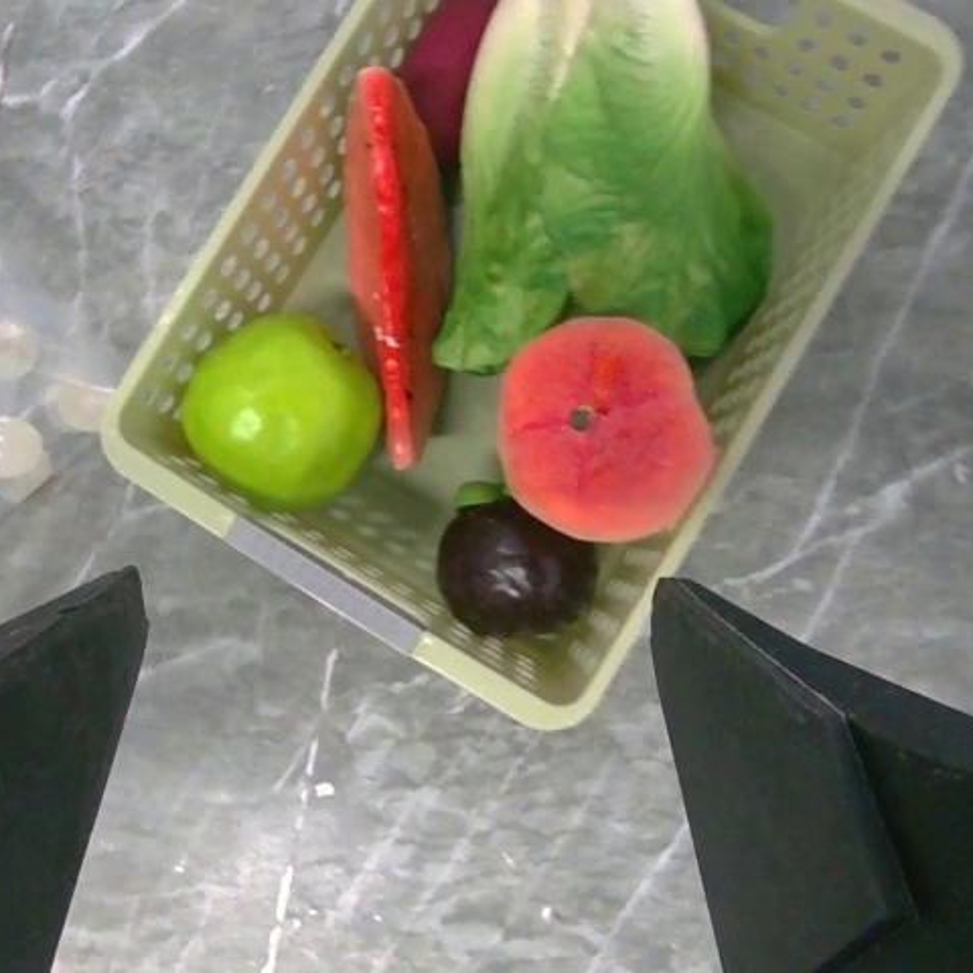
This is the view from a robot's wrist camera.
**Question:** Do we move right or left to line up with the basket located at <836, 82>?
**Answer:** right

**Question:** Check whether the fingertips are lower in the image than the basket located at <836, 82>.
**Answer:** yes

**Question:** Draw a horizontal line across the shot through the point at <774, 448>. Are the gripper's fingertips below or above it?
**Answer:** below

